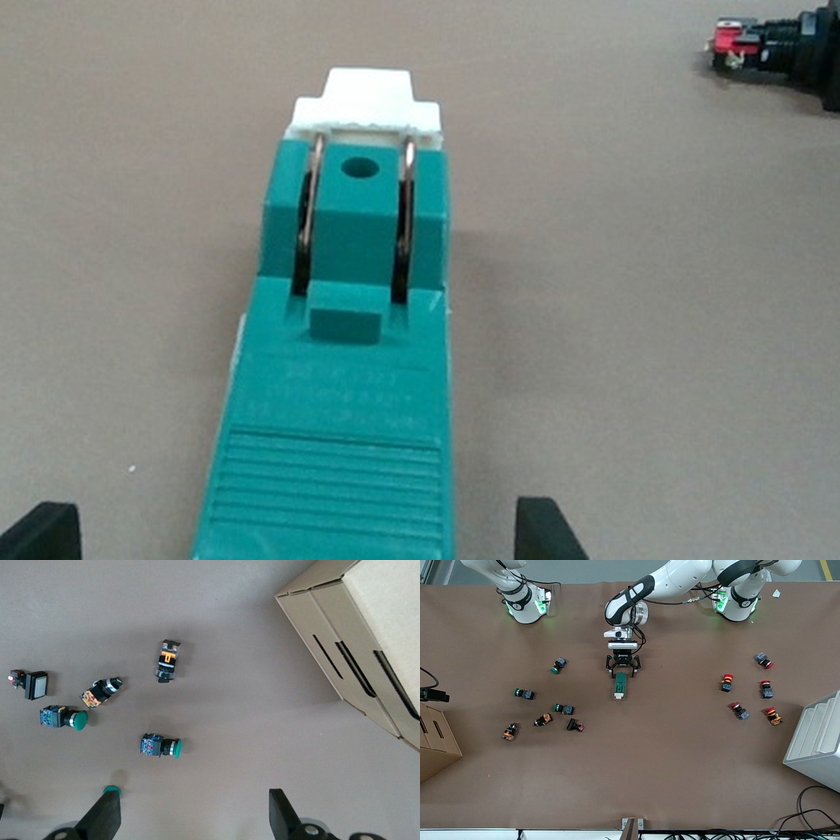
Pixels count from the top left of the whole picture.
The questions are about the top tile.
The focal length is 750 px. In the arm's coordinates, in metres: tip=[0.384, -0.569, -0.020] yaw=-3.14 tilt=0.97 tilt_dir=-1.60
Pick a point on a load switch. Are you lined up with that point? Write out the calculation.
Load switch: pixel (332, 422)
Where the gripper would land if lowered vertically: (296, 538)
Gap right in the picture ≈ 0.007 m
Gap up in the picture ≈ 0.001 m
Picture right, in the arm's axes = (cos(yaw), sin(yaw)) = (cos(-3.14), sin(-3.14)) = (-1.000, -0.002)
Picture up, in the arm's axes = (-sin(yaw), cos(yaw)) = (0.002, -1.000)
Move = gap right × picture right + gap up × picture up = 0.007 × (-1.000, -0.002) + 0.001 × (0.002, -1.000) = (-0.007, -0.001) m
Goal = tip + move = (0.384, -0.569) + (-0.007, -0.001) = (0.377, -0.570) m
Distance to move = √((-0.007)² + (-0.001)²) = 0.007 m
Lined up (within 0.02 m)? 0.007 < 0.02, so yes
